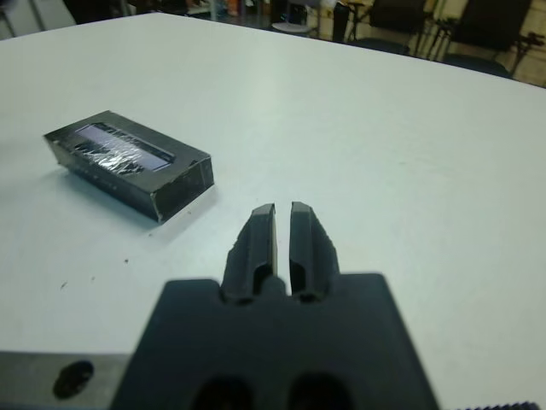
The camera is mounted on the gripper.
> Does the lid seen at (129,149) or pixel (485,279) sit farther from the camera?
The lid seen at (129,149).
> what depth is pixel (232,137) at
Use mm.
Roughly 249 mm.
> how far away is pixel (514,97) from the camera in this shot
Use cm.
Roughly 38 cm.
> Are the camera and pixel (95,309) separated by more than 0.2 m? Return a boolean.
False
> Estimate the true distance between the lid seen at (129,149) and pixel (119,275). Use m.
Roughly 0.10 m.
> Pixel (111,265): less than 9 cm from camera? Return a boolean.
False
